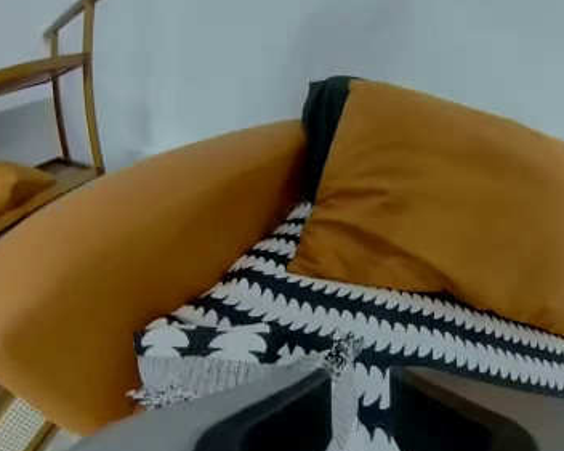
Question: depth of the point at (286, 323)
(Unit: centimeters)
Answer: ~27.8 centimeters.

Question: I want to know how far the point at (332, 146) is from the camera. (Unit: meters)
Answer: ~0.403 meters.

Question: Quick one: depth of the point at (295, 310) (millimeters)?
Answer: ~294 millimeters.

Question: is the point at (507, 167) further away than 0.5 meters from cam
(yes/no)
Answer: No.

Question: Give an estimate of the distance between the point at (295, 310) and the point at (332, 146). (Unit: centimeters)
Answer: ~27.2 centimeters.

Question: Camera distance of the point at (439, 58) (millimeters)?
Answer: ~410 millimeters.

